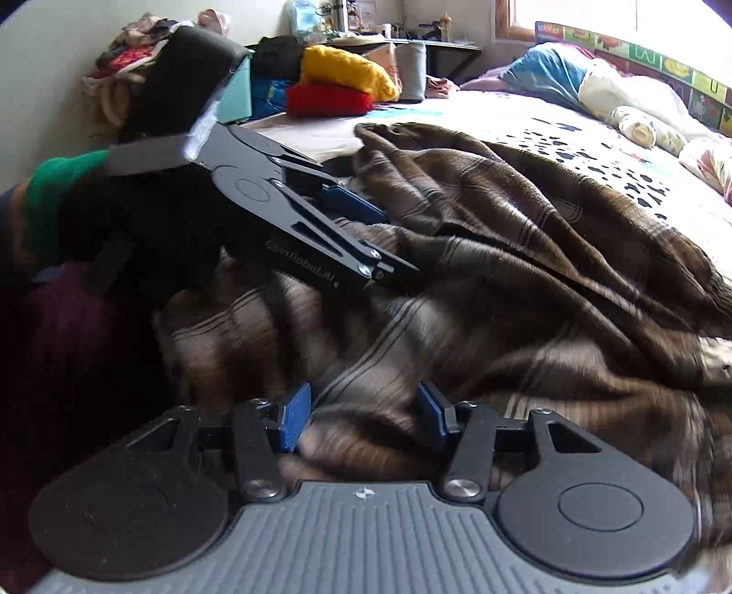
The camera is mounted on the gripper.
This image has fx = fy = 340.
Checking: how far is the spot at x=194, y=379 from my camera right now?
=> 158 millimetres
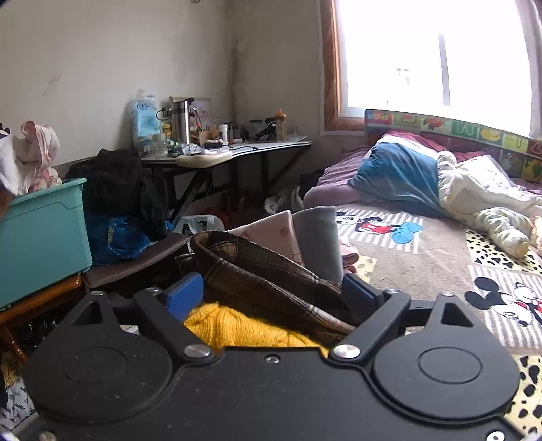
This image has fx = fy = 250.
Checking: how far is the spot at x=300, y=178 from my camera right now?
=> 1477 millimetres
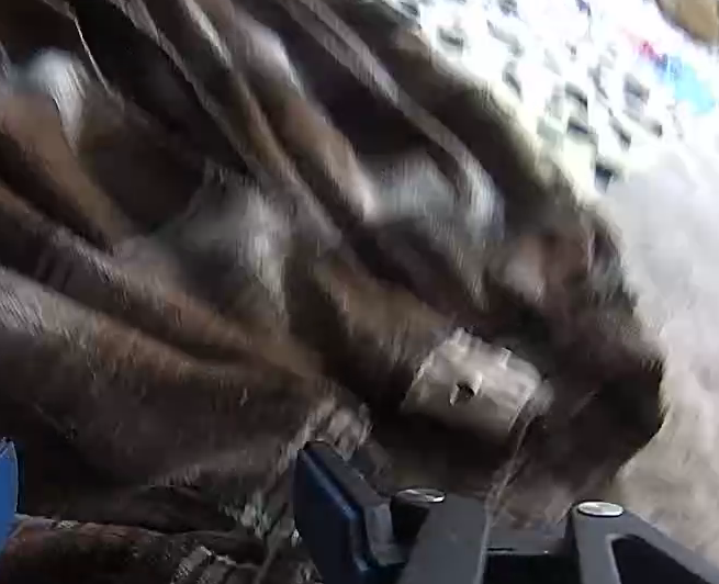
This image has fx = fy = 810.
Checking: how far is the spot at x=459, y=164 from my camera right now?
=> 316 millimetres
